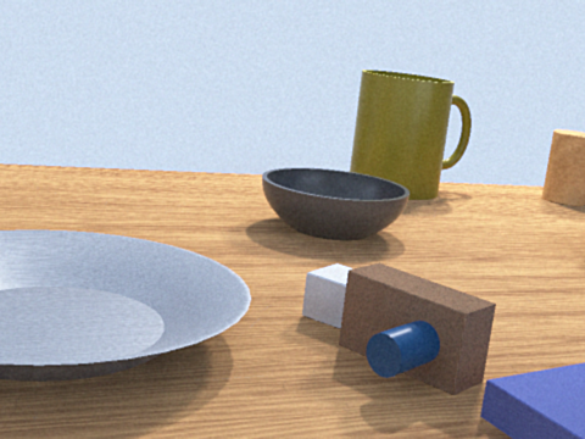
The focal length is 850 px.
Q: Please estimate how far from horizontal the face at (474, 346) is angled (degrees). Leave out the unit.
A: 90
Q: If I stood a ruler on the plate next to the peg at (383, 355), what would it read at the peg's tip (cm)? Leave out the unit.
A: 2.8
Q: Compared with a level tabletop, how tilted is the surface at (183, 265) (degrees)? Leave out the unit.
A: 30
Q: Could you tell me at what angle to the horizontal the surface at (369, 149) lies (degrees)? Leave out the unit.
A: 90
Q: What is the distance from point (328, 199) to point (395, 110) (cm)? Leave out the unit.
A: 20.9
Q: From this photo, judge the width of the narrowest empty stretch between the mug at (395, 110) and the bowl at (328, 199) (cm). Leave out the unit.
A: 9.6
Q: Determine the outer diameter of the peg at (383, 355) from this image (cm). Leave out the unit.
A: 1.9
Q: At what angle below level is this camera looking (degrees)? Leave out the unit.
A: 14
